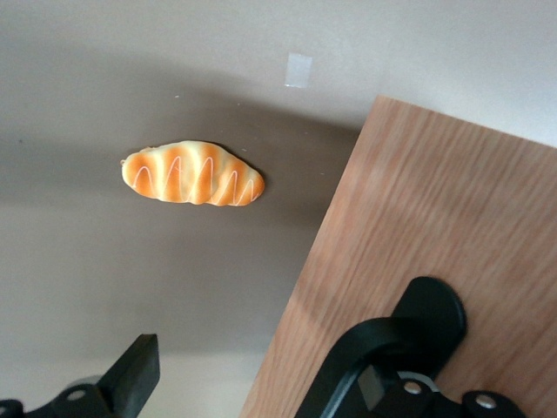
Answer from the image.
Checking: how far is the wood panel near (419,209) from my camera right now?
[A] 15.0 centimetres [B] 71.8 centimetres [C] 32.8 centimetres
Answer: A
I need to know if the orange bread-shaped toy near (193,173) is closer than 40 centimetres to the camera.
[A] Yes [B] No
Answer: A
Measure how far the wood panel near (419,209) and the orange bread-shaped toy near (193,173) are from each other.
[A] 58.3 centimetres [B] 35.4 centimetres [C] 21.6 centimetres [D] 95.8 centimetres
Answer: C
